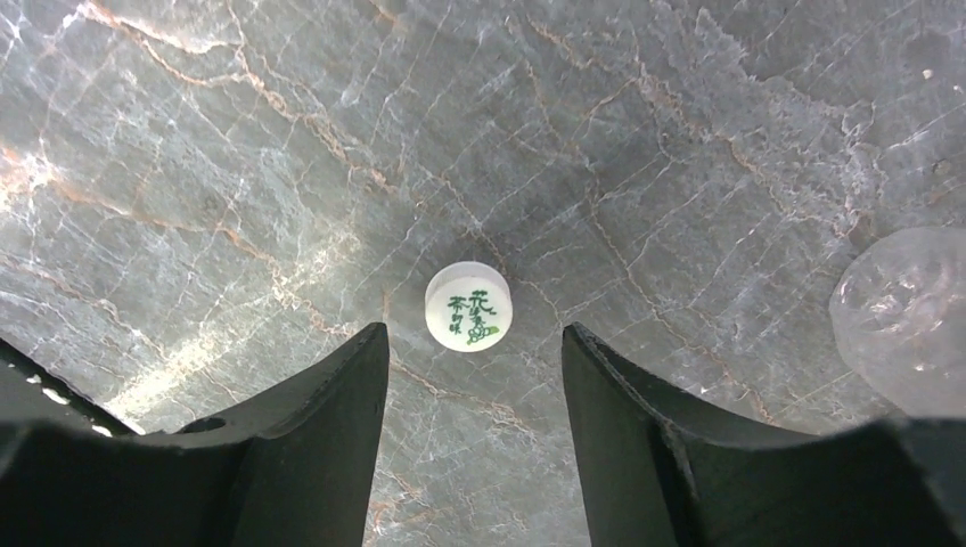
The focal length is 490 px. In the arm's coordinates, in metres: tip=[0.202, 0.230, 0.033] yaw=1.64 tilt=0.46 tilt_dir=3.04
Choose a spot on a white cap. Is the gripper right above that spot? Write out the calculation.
White cap: at (467, 291)
Spot straight below the gripper: (472, 308)
Error right in the picture ≈ -0.002 m
Error up in the picture ≈ 0.006 m
Picture right, in the arm's axes = (cos(yaw), sin(yaw)) = (cos(1.64), sin(1.64)) = (-0.069, 0.998)
Picture up, in the arm's axes = (-sin(yaw), cos(yaw)) = (-0.998, -0.069)
Move = error right × picture right + error up × picture up = -0.002 × (-0.069, 0.998) + 0.006 × (-0.998, -0.069) = (-0.006, -0.002) m
New position = tip + move = (0.202, 0.230) + (-0.006, -0.002) = (0.196, 0.228) m
Length of the move = √((-0.006)² + (-0.002)²) = 0.006 m
Lined up (within 0.02 m)? 0.006 < 0.02, so yes
